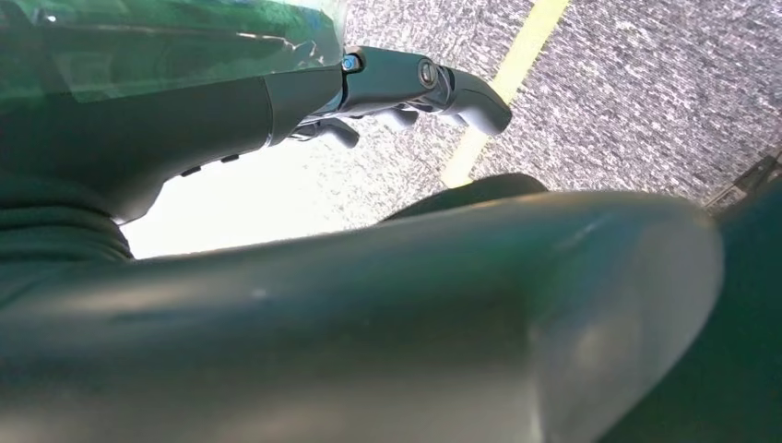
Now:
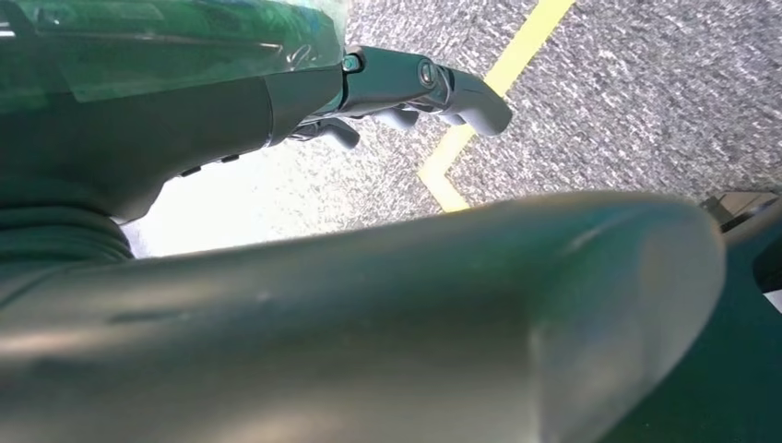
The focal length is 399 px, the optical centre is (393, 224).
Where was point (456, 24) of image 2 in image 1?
[462, 22]
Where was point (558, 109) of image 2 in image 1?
[579, 90]
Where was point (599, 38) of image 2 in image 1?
[615, 10]
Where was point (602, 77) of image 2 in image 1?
[623, 50]
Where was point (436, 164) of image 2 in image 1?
[458, 166]
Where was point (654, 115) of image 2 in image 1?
[686, 80]
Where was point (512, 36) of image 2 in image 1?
[521, 24]
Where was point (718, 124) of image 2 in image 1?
[763, 76]
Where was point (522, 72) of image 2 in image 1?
[536, 58]
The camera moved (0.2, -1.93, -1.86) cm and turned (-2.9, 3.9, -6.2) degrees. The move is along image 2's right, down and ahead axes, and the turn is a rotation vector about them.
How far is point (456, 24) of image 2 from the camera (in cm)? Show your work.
Match in image 1: (462, 22)
Lens distortion: small
Corrected for the turn = (462, 22) rotated by (2.9, -3.9, 6.2) degrees = (459, 6)
Shift in y = 6 − 24 = -18 px
Pixels from centre = 6 − 224 = -218 px
Depth = (focal length × move down − pixels from centre × move ahead) ÷ shift = (399 × (-1.93) − (-218) × (-1.86)) ÷ (-18) = (-770.07 − 405.48) ÷ (-18) = -1175.55 ÷ (-18) = 65.3 cm
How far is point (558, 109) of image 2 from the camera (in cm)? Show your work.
Match in image 1: (579, 90)
Lens distortion: small
Corrected for the turn = (579, 90) rotated by (2.9, -3.9, 6.2) degrees = (564, 91)
Shift in y = 91 − 109 = -18 px
Pixels from centre = 91 − 224 = -133 px
Depth = (focal length × move down − pixels from centre × move ahead) ÷ shift = (399 × (-1.93) − (-133) × (-1.86)) ÷ (-18) = (-770.07 − 247.38) ÷ (-18) = -1017.45 ÷ (-18) = 56.5 cm
